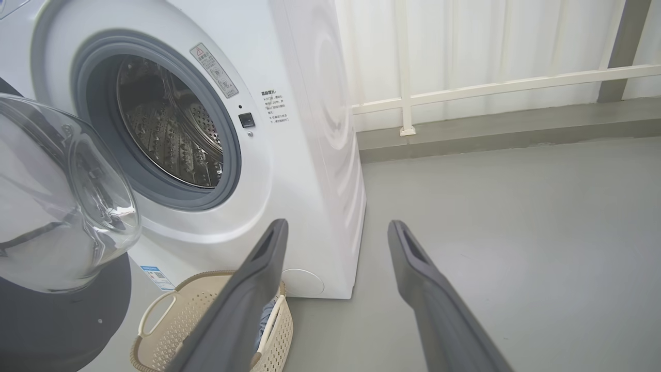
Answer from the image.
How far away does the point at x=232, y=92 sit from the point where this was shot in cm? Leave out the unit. 39
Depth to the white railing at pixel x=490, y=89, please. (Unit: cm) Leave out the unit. 110
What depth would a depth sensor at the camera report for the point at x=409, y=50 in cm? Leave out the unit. 111
